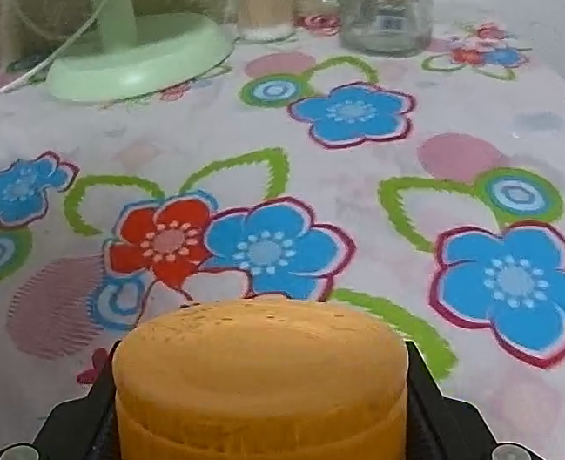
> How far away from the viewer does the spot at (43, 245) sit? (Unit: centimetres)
It's about 27.1 centimetres away.
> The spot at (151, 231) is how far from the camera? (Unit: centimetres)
That's 27.3 centimetres.
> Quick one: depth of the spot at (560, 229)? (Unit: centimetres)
I'd say 24.5 centimetres.
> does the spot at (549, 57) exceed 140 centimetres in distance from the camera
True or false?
false
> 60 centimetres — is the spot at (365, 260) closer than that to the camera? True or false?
true
